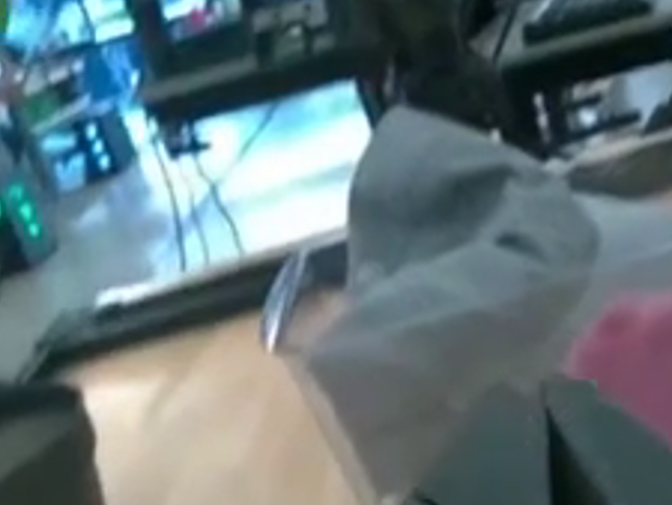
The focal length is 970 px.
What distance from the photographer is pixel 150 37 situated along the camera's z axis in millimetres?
1351

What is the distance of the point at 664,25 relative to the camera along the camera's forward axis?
1110 millimetres

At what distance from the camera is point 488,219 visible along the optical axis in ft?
1.522

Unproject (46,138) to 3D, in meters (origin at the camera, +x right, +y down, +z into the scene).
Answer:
(-1.457, -0.581, 5.101)

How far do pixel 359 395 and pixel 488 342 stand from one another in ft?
0.199

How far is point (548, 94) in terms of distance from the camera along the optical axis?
3.843 ft

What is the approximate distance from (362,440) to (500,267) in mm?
99

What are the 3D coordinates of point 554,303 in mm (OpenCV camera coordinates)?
(94, 22, 408)

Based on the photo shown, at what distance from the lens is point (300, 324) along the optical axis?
0.464 meters

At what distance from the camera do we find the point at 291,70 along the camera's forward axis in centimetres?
136.1

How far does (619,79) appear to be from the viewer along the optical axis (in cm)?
115.4

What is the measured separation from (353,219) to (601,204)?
133mm

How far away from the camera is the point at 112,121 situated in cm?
523.8

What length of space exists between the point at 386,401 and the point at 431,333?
0.124ft

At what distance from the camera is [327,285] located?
522 millimetres

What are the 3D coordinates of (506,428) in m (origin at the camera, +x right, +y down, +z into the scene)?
(0.016, 0.016, 0.089)
